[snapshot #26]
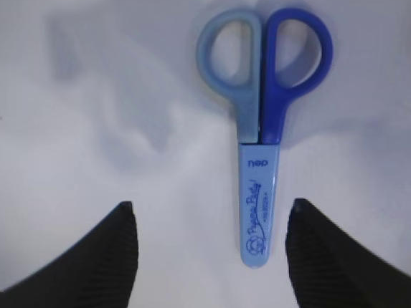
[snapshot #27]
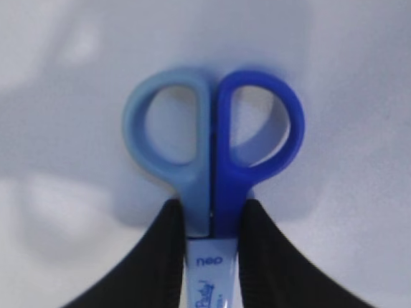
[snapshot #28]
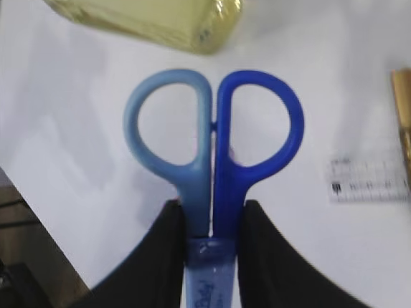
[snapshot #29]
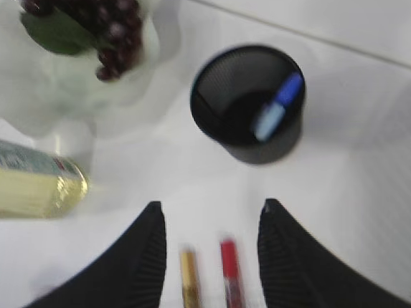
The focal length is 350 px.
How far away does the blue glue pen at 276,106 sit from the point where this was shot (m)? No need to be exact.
The blue glue pen at 276,106 sits about 0.25m away.
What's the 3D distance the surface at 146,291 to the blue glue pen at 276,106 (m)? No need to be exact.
About 0.18m apart.
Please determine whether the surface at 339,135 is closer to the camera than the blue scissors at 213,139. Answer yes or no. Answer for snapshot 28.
No
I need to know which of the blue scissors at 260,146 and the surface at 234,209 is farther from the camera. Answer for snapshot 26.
My answer is the surface at 234,209.
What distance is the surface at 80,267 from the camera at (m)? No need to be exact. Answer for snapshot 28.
Approximately 0.46m.
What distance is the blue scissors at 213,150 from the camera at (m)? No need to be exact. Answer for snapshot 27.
Depth: 0.11m.
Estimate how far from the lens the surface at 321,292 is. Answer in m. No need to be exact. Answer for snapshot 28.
It's roughly 0.07m from the lens.
